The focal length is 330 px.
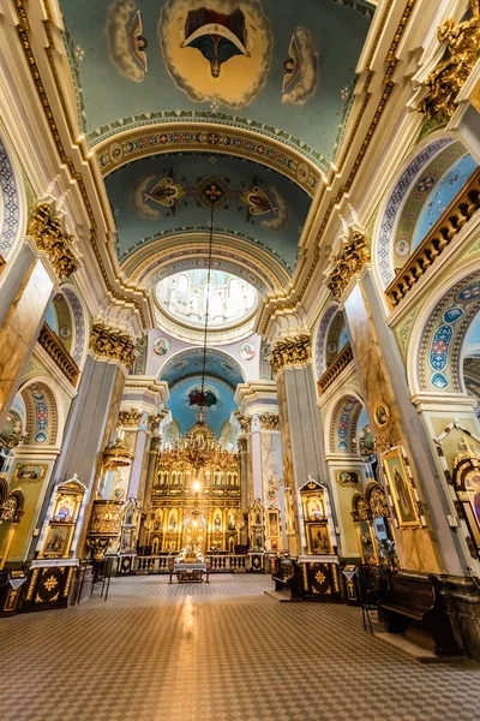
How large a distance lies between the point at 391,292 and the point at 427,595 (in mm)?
4743

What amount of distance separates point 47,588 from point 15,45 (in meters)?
9.95

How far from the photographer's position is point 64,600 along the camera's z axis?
7117 mm

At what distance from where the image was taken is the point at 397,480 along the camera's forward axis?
532cm

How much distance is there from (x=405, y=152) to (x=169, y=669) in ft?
27.9

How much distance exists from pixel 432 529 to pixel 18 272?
7.70m

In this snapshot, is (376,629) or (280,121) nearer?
(376,629)

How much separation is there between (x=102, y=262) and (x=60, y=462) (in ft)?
18.4

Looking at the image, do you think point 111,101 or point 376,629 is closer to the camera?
point 376,629

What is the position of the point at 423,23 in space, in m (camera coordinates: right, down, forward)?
(2.82, -5.19, 5.13)

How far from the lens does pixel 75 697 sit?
9.83 ft

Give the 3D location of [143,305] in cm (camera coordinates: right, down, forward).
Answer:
(-332, -188, 1144)

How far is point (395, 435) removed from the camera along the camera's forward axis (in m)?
5.50

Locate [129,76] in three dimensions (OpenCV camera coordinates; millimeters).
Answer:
(-2594, -6632, 7773)

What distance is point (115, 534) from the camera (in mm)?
8344

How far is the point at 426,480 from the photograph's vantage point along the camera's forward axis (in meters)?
4.91

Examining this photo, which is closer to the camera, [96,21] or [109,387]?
[96,21]

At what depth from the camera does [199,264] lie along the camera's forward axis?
13234 mm

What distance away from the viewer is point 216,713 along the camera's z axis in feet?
9.11

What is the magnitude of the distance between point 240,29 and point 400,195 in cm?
531

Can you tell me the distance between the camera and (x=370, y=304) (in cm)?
665

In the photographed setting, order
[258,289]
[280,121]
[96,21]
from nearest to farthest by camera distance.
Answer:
[96,21]
[280,121]
[258,289]

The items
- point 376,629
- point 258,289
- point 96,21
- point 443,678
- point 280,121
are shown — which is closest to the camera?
point 443,678
